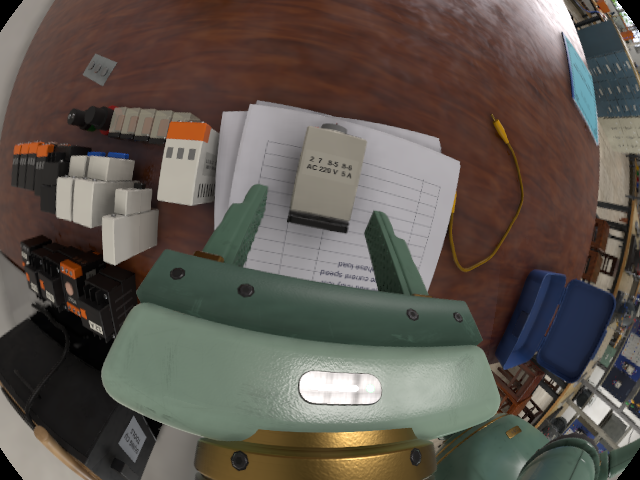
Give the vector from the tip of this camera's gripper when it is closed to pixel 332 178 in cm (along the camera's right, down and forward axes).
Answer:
(0.9, -1.9, -1.1)

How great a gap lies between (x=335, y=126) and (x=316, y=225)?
7.4 cm

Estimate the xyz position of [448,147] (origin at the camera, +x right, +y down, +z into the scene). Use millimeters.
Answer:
(160, -115, 240)

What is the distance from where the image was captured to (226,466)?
0.079ft

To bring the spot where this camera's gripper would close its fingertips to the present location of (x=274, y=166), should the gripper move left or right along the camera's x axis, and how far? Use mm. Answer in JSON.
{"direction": "left", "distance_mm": 37}

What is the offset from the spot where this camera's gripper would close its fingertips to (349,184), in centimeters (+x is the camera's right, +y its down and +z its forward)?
(2.0, -1.6, -0.8)

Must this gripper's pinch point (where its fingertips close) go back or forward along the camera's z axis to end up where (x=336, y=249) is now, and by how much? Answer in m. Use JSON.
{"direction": "forward", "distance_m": 0.052}

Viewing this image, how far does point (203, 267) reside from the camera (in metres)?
0.060

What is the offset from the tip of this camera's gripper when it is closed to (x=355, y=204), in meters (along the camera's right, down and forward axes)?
(0.032, -0.011, 0.045)

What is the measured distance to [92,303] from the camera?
165mm

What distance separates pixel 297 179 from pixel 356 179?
0.123 ft

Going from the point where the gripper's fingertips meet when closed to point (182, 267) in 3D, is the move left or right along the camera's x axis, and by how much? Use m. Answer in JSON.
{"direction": "left", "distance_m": 0.039}

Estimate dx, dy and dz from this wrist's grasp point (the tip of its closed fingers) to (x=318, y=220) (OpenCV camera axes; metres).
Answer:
(0.000, 0.007, -0.004)

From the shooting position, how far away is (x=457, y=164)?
0.197 m

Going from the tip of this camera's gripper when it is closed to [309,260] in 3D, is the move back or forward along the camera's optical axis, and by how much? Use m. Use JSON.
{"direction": "forward", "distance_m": 0.052}

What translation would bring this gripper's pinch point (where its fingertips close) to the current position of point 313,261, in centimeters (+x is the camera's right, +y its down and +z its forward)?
(-0.5, 3.9, 5.3)

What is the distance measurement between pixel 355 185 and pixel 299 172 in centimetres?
3.7

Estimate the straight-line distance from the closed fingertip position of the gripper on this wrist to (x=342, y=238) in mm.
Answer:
58

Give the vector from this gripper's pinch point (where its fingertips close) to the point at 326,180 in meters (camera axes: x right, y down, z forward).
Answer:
(0.005, -0.018, -0.010)

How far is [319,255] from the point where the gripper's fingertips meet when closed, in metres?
0.062
